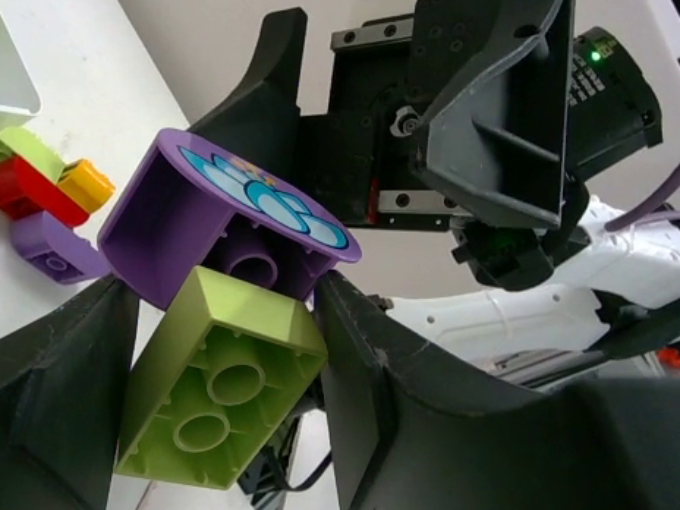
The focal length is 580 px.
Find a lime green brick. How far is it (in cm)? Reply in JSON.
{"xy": [235, 352], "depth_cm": 12.1}
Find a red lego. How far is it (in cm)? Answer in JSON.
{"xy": [16, 188], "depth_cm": 34.5}
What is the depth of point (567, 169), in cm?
29.8
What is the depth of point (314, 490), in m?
0.576
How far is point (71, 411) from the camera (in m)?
0.099
